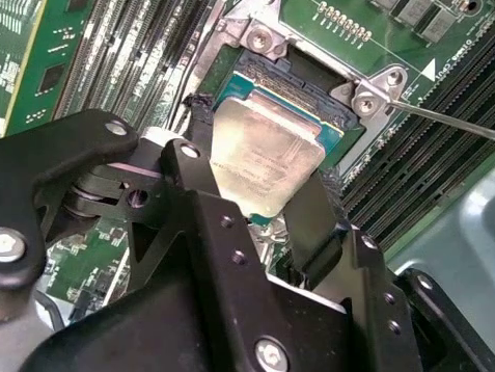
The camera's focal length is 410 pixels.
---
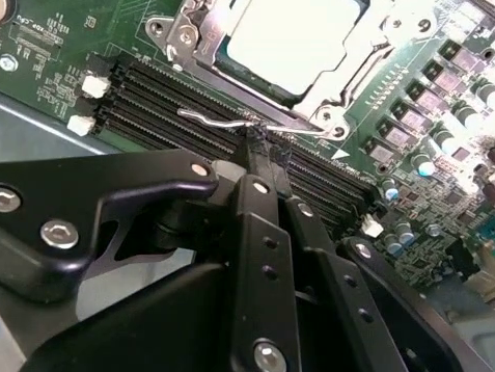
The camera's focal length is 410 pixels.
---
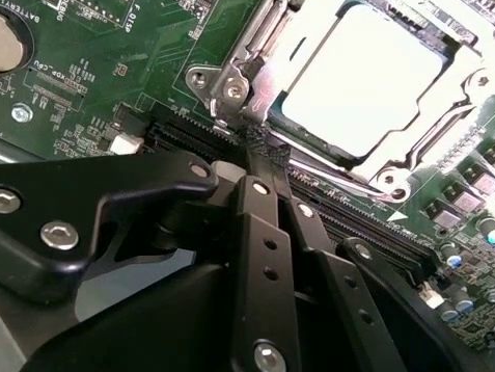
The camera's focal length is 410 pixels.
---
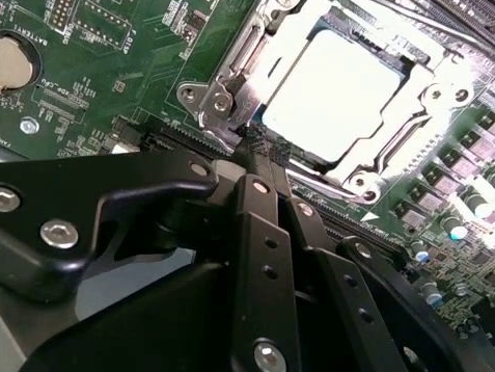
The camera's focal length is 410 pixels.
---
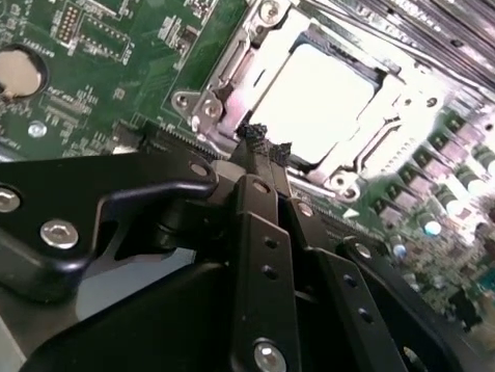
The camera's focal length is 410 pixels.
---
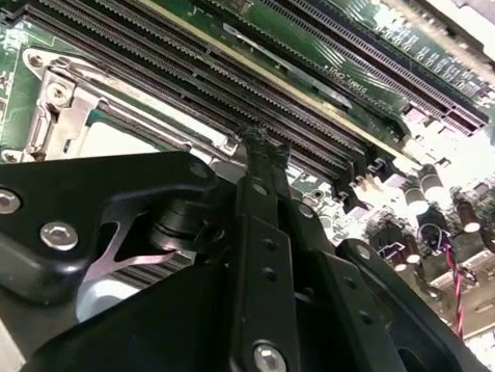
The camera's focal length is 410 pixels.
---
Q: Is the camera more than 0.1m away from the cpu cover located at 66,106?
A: Yes.
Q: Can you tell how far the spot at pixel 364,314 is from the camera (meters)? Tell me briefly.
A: Roughly 0.084m from the viewpoint.
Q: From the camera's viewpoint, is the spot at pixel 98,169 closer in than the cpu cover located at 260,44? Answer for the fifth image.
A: Yes.
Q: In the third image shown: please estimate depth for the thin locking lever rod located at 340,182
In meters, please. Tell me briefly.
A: About 0.168m from the camera.
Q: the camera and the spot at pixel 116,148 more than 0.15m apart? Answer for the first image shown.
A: No.
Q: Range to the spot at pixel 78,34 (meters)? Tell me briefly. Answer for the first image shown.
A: 0.136m or so.
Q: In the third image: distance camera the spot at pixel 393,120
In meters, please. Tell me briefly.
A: That's 0.149m.
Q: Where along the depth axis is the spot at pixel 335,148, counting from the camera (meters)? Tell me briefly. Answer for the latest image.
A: Maybe 0.161m.
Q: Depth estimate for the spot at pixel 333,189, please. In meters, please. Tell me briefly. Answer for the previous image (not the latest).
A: The spot at pixel 333,189 sits about 0.202m away.
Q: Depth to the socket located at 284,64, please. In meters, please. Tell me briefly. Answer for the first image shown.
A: 0.148m from the camera.
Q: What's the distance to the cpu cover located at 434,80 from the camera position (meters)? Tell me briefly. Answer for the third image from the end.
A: 0.162m from the camera.
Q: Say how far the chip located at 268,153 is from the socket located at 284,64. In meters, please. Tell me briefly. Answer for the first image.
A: The distance is about 0.032m.
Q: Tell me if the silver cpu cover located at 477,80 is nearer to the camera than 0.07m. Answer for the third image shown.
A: No.
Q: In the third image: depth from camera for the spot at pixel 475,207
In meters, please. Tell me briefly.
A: It's roughly 0.169m from the lens.
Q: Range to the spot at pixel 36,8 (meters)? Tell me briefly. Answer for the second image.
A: Roughly 0.164m from the viewpoint.
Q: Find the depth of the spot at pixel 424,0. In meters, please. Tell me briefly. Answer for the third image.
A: About 0.130m.
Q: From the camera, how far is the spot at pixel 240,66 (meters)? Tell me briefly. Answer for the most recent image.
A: I'd say 0.142m.
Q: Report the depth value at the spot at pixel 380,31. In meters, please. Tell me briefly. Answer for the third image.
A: It's 0.130m away.
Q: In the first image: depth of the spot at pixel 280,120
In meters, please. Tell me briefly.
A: About 0.143m.
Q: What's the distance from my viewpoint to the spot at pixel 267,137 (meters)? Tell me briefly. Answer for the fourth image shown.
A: Depth: 0.166m.
